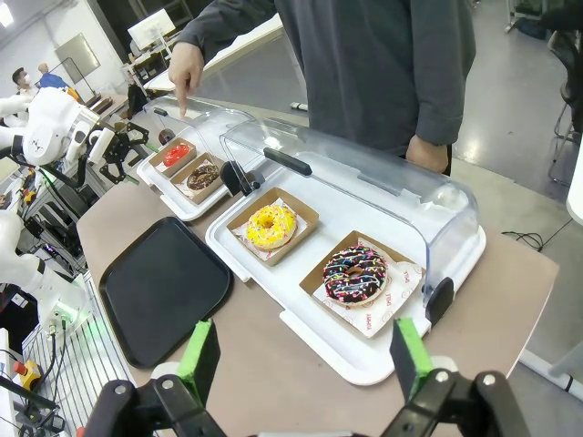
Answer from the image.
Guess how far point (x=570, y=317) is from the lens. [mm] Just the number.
921

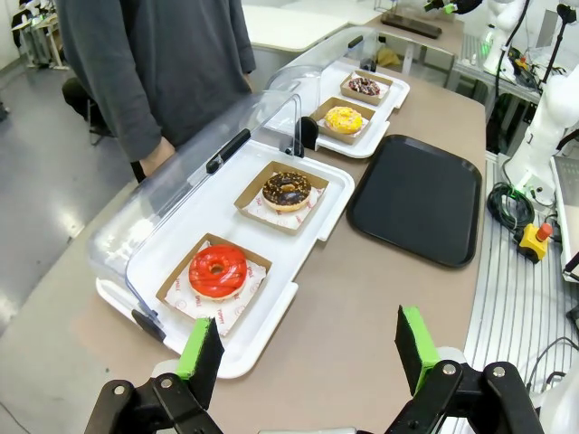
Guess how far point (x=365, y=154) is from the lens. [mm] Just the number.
702

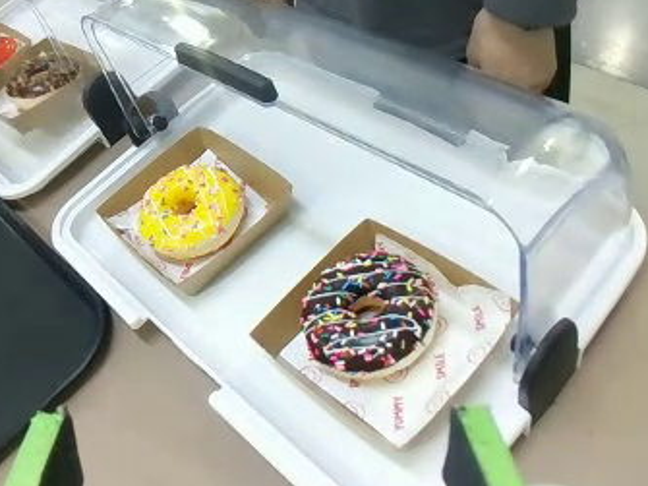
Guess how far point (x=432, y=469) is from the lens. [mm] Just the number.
426

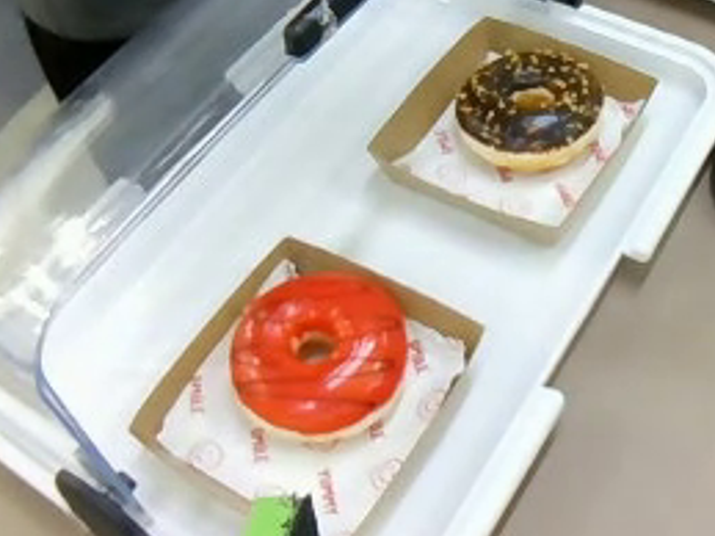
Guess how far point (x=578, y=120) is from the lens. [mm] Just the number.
582

